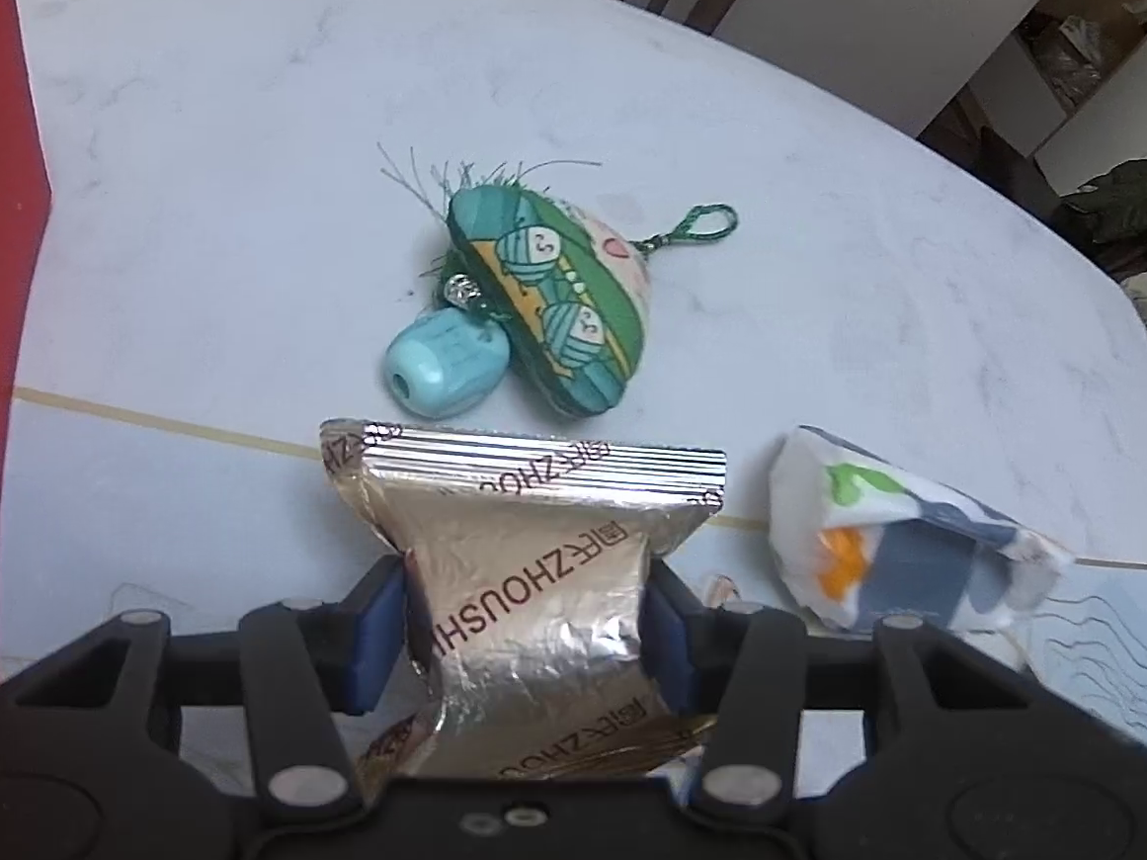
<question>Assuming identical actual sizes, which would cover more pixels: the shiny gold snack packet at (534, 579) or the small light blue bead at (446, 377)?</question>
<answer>the shiny gold snack packet</answer>
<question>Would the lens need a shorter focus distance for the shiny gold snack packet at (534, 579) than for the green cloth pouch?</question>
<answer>yes</answer>
